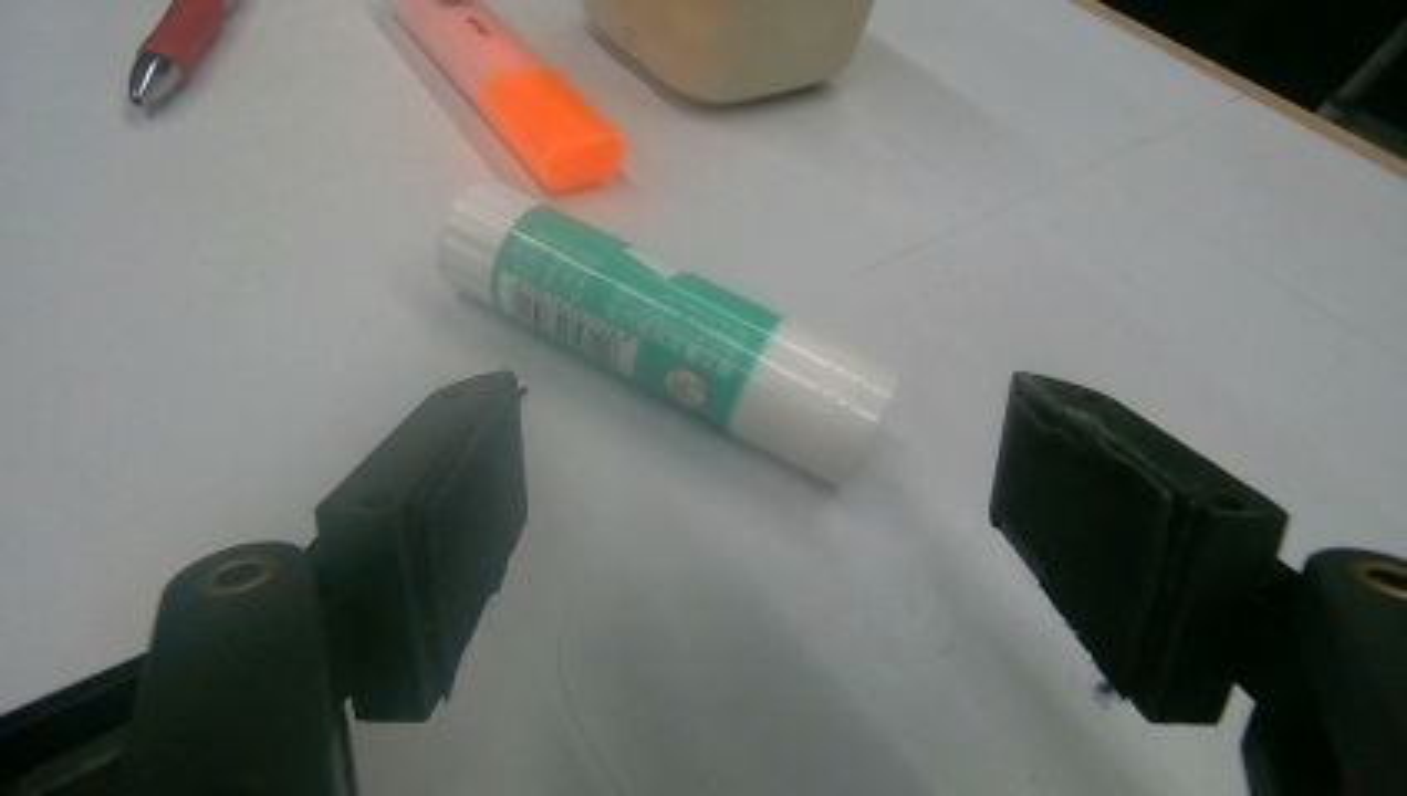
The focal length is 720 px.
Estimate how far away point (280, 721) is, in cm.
4.9
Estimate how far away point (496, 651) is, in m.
0.115
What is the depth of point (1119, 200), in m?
0.253
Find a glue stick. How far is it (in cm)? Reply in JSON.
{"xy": [665, 330], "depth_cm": 13.8}
